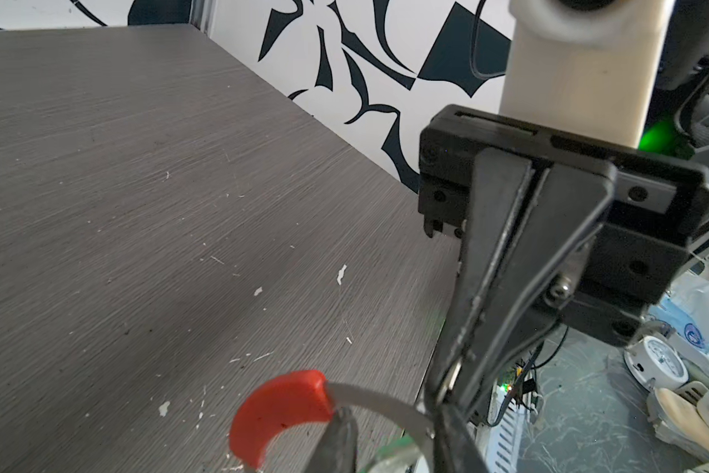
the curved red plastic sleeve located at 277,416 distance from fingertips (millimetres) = 51
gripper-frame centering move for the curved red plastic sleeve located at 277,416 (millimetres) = left by 38 / down by 25
